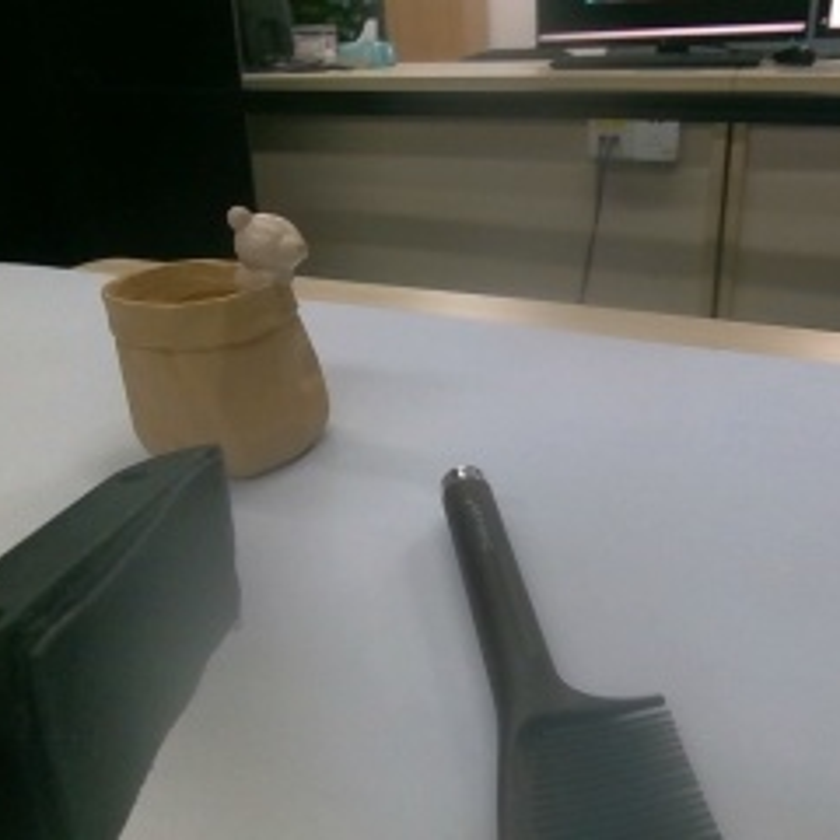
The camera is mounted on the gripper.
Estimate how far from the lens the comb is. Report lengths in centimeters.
18.1 centimetres

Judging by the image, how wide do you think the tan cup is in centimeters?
7.5 centimetres

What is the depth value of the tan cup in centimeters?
30.0 centimetres

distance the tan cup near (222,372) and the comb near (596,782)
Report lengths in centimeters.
21.0 centimetres

